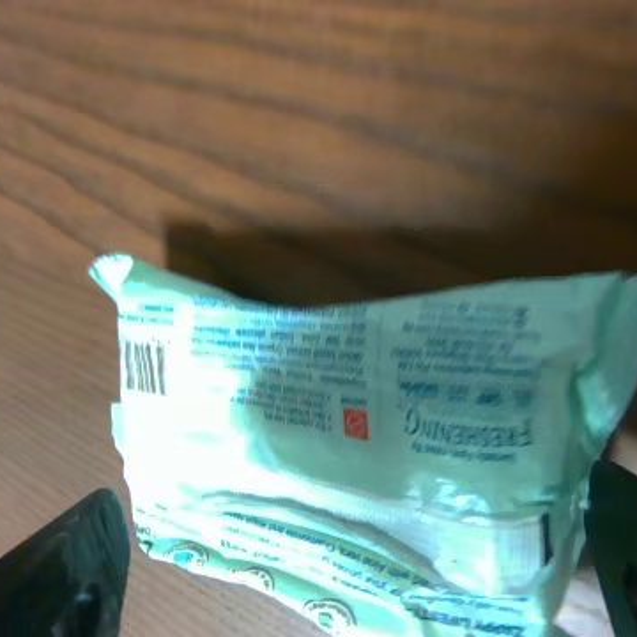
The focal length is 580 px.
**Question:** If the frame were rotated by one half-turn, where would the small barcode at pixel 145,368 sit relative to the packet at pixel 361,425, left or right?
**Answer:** right

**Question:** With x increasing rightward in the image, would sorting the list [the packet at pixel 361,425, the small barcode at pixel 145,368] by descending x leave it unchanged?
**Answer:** yes

